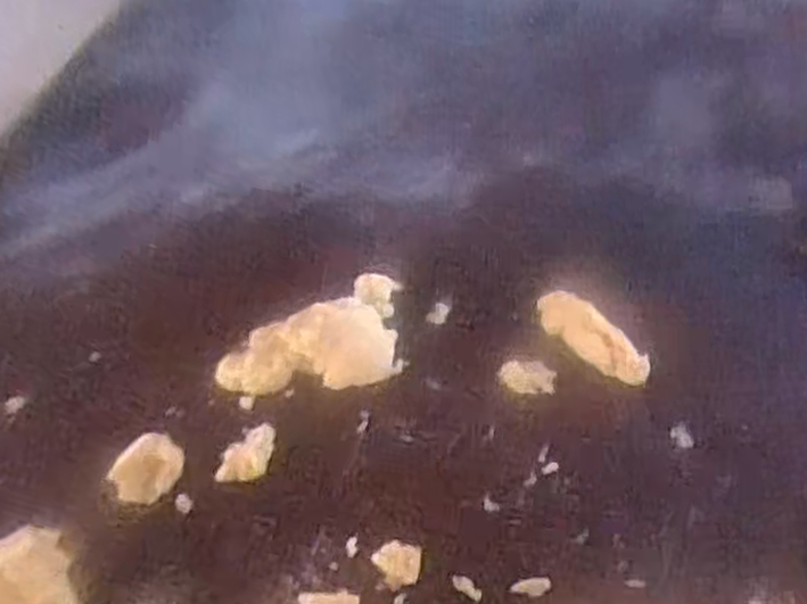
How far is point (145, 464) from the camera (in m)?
0.515
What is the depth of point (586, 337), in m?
0.559
